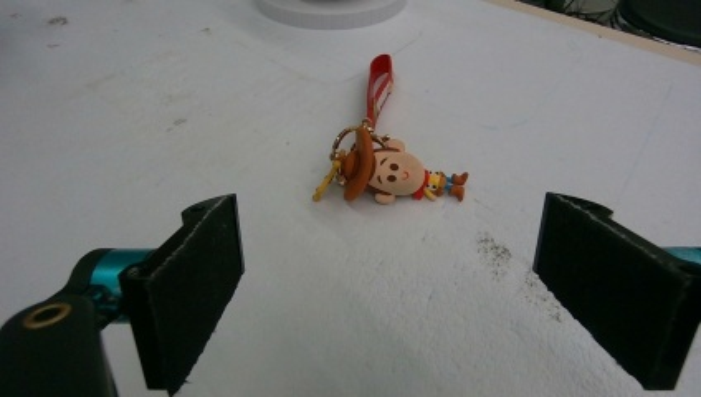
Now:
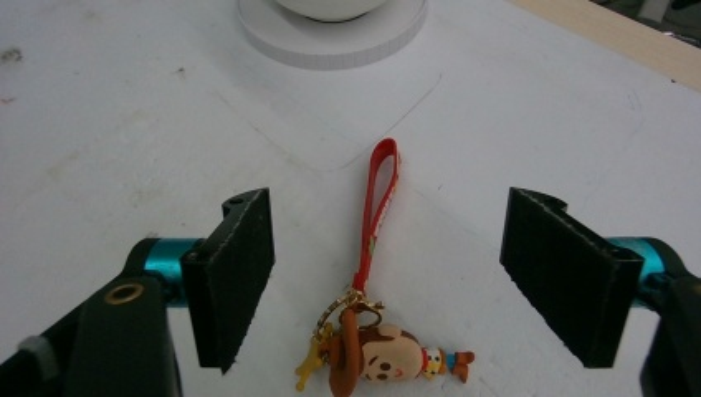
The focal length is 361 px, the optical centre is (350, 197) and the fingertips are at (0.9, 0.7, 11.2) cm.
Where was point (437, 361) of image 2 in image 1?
[437, 174]
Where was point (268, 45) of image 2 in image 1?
[280, 9]
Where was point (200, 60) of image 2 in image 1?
[223, 24]
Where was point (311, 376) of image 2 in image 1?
[327, 190]
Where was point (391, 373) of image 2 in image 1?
[399, 174]
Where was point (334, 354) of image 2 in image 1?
[350, 165]
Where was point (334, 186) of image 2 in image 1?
[339, 91]
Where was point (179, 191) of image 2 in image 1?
[206, 95]
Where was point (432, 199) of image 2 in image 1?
[421, 98]
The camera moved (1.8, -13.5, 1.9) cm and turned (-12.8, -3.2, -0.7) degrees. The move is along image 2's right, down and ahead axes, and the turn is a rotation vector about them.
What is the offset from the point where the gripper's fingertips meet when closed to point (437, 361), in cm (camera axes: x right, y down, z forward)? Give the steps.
Same point in image 1: (437, 174)
Lens distortion: small
Without the rotation = (437, 174) rotated by (12.8, 3.2, 0.7) degrees = (464, 91)
Parallax in y = 91 - 361 = -270 px
Pixels from centre = 91 - 197 = -106 px
Depth = (focal length * move down - pixels from centre * move ahead) / parallax = (361 * (-13.5) - (-106) * 1.9) / (-270) = (-4873.5 - (-201.4)) / (-270) = -4672.1 / (-270) = 17.3 cm
Right of the camera = (x - centre x) * depth / focal length = (437 - 350) * 17.3 / 361 = 4.2 cm
Down from the camera = (y - centre y) * depth / focal length = (361 - 197) * 17.3 / 361 = 7.9 cm
Offset = (right, down, depth) - fingertips = (4.2, 7.9, 17.3) - (0.9, 0.7, 11.2) = (3.3, 7.2, 6.1) cm
Between the fingers? no
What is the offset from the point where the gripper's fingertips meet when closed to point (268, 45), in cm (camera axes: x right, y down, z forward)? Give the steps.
Same point in image 1: (280, 9)
Lens distortion: small
Without the rotation = (280, 9) rotated by (12.8, 3.2, 0.7) degrees = (294, -107)
Parallax in y = -107 - 45 = -152 px
Pixels from centre = -107 - 197 = -304 px
Depth = (focal length * move down - pixels from centre * move ahead) / parallax = (361 * (-13.5) - (-304) * 1.9) / (-152) = (-4873.5 - (-577.6)) / (-152) = -4295.9 / (-152) = 28.3 cm
Right of the camera = (x - centre x) * depth / focal length = (268 - 350) * 28.3 / 361 = -6.4 cm
Down from the camera = (y - centre y) * depth / focal length = (45 - 197) * 28.3 / 361 = -11.9 cm
Offset = (right, down, depth) - fingertips = (-6.4, -11.9, 28.3) - (0.9, 0.7, 11.2) = (-7.3, -12.6, 17.1) cm
Between the fingers? no
